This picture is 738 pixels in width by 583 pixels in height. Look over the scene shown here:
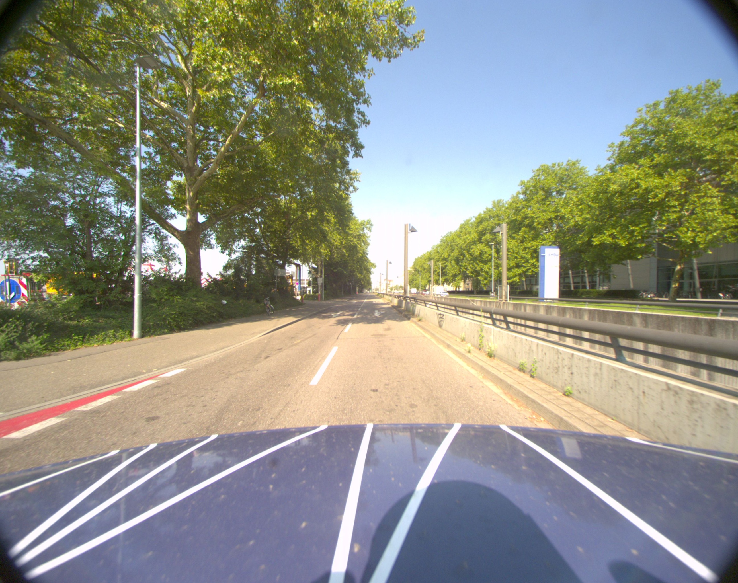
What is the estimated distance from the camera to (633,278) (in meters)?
43.1

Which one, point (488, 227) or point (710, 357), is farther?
point (488, 227)

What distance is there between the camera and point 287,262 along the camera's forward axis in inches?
925

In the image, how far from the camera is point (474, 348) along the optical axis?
615 centimetres

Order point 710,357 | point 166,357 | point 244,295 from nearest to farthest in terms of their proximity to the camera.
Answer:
point 166,357, point 710,357, point 244,295

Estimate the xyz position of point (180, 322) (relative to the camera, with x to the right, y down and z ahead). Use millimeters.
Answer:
(-6961, 1010, 9492)

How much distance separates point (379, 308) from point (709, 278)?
46033 millimetres

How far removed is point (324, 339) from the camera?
376 inches

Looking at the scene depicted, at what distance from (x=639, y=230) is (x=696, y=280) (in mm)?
30878

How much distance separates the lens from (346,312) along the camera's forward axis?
2109cm

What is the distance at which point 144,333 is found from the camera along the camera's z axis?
848 centimetres

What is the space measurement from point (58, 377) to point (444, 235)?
81503mm

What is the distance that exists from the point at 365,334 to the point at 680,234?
2165 cm

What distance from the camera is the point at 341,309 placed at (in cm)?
2463

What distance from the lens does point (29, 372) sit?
5.37 metres

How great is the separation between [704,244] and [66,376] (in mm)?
29223

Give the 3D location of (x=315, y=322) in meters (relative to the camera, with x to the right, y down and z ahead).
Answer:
(-2.98, 1.56, 14.18)

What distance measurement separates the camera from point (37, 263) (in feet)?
25.2

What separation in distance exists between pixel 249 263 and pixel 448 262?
6411 centimetres

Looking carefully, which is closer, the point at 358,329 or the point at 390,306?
the point at 358,329

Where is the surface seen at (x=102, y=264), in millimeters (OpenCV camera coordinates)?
(-9201, -1014, 8901)

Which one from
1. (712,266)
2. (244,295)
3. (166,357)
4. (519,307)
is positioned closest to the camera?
(166,357)

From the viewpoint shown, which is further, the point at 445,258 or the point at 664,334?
the point at 445,258
